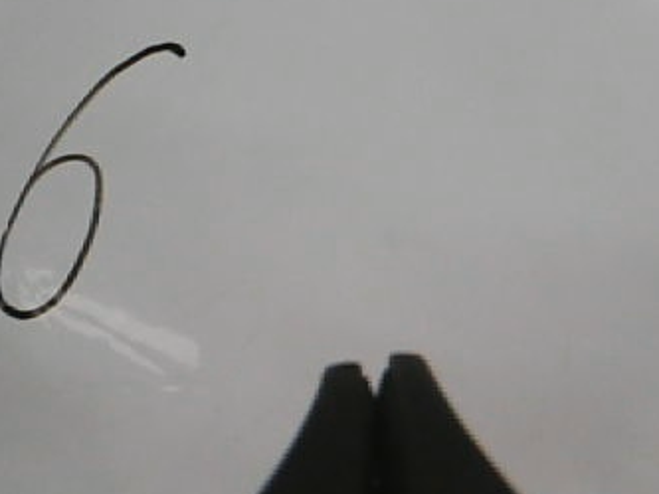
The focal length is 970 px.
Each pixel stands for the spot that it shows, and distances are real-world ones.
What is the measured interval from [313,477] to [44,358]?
0.248 m

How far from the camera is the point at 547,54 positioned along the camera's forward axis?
268 millimetres

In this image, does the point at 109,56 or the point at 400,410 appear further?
the point at 109,56

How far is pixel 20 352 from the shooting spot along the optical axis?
0.323 meters

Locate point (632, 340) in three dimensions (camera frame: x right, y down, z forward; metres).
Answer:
(0.077, 0.024, 0.245)

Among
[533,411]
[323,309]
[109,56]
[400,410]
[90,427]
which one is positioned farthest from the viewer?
[109,56]

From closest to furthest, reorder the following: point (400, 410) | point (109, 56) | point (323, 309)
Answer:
point (400, 410) < point (323, 309) < point (109, 56)

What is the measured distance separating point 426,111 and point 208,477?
0.123 m

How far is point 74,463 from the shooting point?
0.306 metres

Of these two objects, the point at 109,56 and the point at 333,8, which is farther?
the point at 109,56

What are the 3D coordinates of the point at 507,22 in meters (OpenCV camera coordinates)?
(0.052, -0.065, 0.274)

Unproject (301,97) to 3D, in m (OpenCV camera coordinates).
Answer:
(-0.009, -0.046, 0.298)

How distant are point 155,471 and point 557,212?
0.457ft

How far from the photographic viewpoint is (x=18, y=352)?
1.062ft

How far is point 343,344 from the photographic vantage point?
0.278 meters

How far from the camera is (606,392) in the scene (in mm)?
245

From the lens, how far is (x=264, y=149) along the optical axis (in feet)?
0.986

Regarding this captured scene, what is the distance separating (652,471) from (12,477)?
19.3 cm

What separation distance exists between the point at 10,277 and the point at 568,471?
0.631 ft

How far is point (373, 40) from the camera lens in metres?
0.292

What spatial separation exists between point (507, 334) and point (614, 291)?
0.030m

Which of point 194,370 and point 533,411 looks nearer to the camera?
point 533,411

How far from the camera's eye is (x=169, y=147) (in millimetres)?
316
